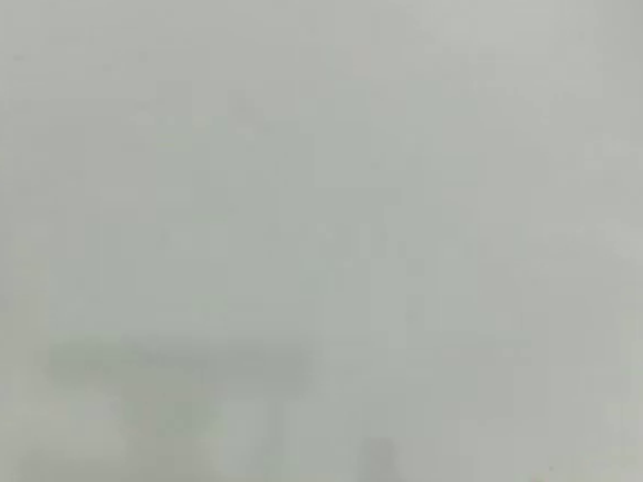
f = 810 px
What is the distance between the camera and pixel (130, 326)? A rough figure will do. Answer in a sentence.
=> The camera is 248 mm from pixel (130, 326).
What is the distance between the camera and pixel (282, 235)? A rough figure will do. Answer in a sentence.
=> The camera is 267 mm from pixel (282, 235).
What is the distance between the camera and pixel (539, 445)? A rough figure will do. Answer in a sentence.
=> The camera is 273 mm from pixel (539, 445).
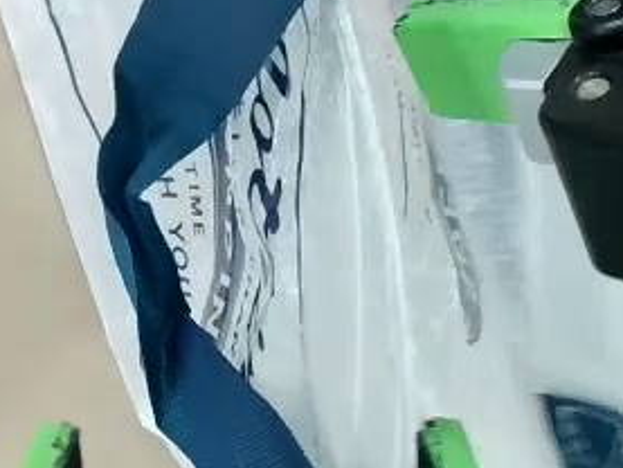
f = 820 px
What is the distance between the camera and pixel (477, 52)? A rough figure will do. Answer in a sentence.
=> The camera is 131 mm from pixel (477, 52).
What is the distance between the camera and pixel (5, 16)? A rough figure will do. Answer in a sentence.
=> The camera is 346 mm from pixel (5, 16).
What is the distance between the camera and pixel (88, 406)? A rough figure will do. Answer in a sentence.
=> The camera is 386 mm from pixel (88, 406).
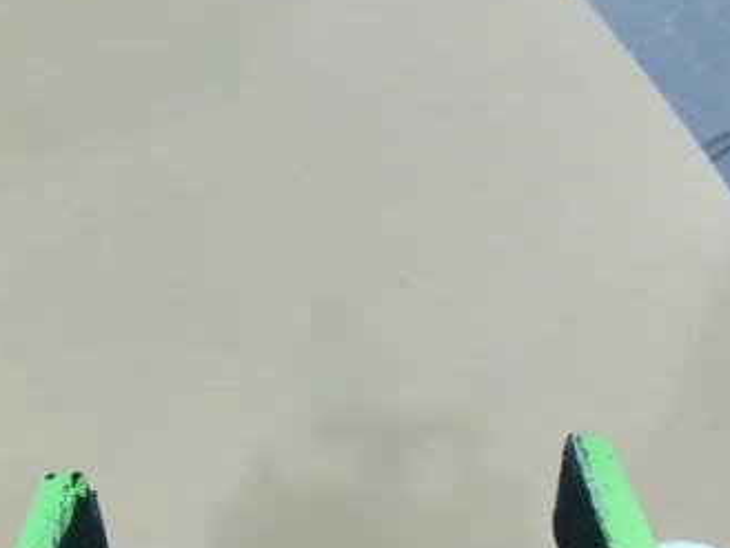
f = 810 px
What is the distance between the camera and pixel (609, 367)? A rough figure will do. Answer in a sentence.
=> The camera is 454 mm from pixel (609, 367).
What is the distance between the camera and pixel (693, 43)? A rough figure will do. Answer in a sentence.
=> The camera is 1443 mm from pixel (693, 43).
What is the distance between the camera and pixel (391, 467)? A rough figure will do. Answer in a sentence.
=> The camera is 424 mm from pixel (391, 467).
